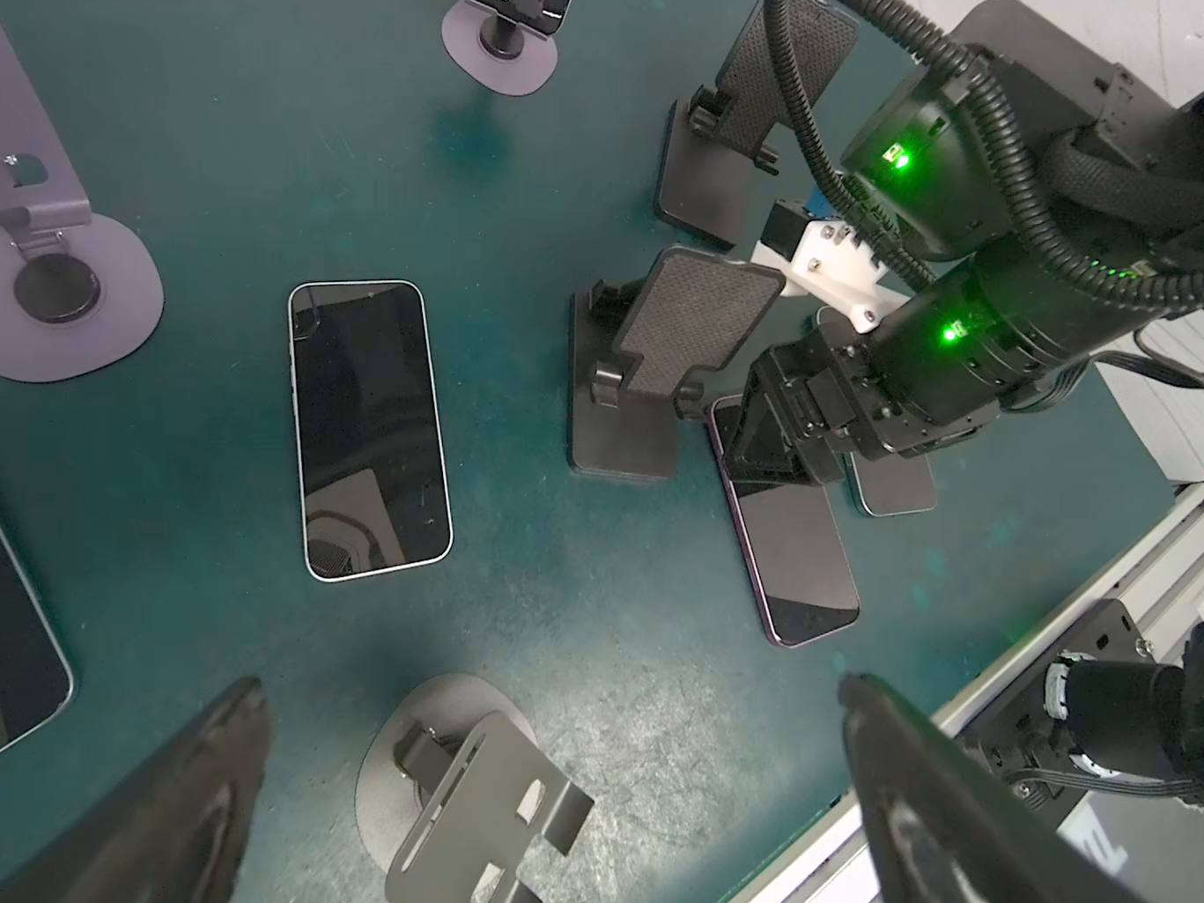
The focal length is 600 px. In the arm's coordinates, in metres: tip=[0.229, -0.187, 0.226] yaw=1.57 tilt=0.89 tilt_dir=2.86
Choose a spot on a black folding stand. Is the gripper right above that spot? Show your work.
Black folding stand: pixel (698, 308)
Spot straight below the gripper: (397, 662)
Error right in the picture ≈ 0.122 m
Error up in the picture ≈ 0.152 m
Picture right, in the arm's axes = (cos(yaw), sin(yaw)) = (cos(1.57), sin(1.57)) = (0.001, 1.000)
Picture up, in the arm's axes = (-sin(yaw), cos(yaw)) = (-1.000, 0.001)
Move = error right × picture right + error up × picture up = 0.122 × (0.001, 1.000) + 0.152 × (-1.000, 0.001) = (-0.152, 0.122) m
Goal = tip + move = (0.229, -0.187) + (-0.152, 0.122) = (0.077, -0.065) m
Distance to move = √((-0.152)² + 0.122²) = 0.195 m
Lined up (within 0.02 m)? 0.195 ≥ 0.02, so no
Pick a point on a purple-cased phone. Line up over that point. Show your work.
Purple-cased phone: pixel (794, 537)
Spot straight below the gripper: (397, 662)
Error right in the picture ≈ 0.245 m
Error up in the picture ≈ 0.065 m
Picture right, in the arm's axes = (cos(yaw), sin(yaw)) = (cos(1.57), sin(1.57)) = (0.001, 1.000)
Picture up, in the arm's axes = (-sin(yaw), cos(yaw)) = (-1.000, 0.001)
Move = error right × picture right + error up × picture up = 0.245 × (0.001, 1.000) + 0.065 × (-1.000, 0.001) = (-0.065, 0.245) m
Goal = tip + move = (0.229, -0.187) + (-0.065, 0.245) = (0.164, 0.058) m
Distance to move = √((-0.065)² + 0.245²) = 0.253 m
Already lined up (within 0.02 m)? 0.253 ≥ 0.02, so no
